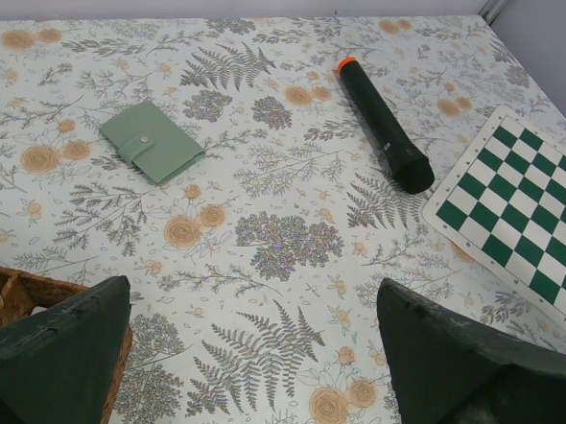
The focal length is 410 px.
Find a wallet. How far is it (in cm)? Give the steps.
Location: (156, 148)
Opposite edges: (119, 114), (181, 171)
Size in the image = √((181 - 119)² + (171 - 114)²) = 84 px
Actual size ≈ 10.6 cm
Depth = focal length · actual size / size in the image = 410 · 10.6 / 84 = 51.7 cm
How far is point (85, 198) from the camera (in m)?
0.452
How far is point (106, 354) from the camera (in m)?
0.125
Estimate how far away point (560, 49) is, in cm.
74.8
